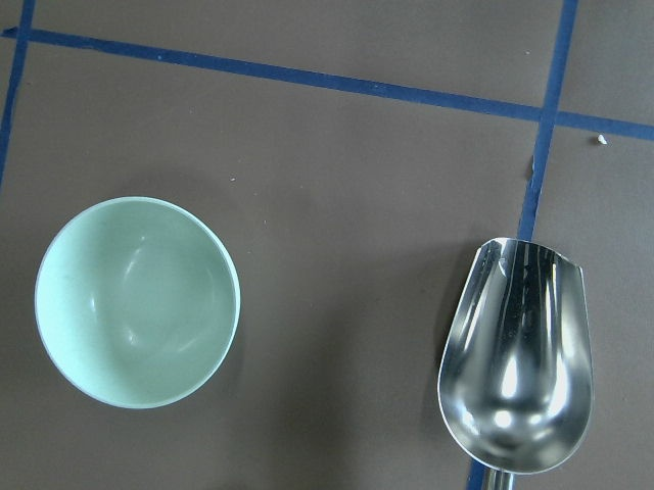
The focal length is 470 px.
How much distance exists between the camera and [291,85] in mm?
348

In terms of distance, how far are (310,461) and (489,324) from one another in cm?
16.4

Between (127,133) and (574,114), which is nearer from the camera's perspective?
(574,114)

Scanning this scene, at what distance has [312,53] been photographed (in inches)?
13.66

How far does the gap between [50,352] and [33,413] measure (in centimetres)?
9.6

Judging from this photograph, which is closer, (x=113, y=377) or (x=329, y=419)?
(x=113, y=377)

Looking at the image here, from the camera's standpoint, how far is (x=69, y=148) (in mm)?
363

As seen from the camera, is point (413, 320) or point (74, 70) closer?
point (413, 320)

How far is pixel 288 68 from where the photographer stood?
0.35 m

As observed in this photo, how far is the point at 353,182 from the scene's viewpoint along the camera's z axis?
34.5cm

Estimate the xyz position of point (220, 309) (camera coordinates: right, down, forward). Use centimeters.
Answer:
(-7.8, 4.8, 33.9)

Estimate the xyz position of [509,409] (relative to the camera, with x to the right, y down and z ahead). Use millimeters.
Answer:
(121, 112, 317)

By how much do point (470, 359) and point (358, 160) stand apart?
0.16 meters

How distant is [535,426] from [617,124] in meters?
0.21

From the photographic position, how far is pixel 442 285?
33.9cm

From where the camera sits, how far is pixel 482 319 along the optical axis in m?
0.32

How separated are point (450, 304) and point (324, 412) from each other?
0.396ft

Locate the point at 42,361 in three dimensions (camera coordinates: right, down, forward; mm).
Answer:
(-221, 92, 365)

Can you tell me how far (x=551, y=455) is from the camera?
31.1 centimetres

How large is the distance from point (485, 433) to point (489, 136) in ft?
0.68

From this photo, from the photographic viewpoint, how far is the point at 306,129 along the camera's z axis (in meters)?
0.35
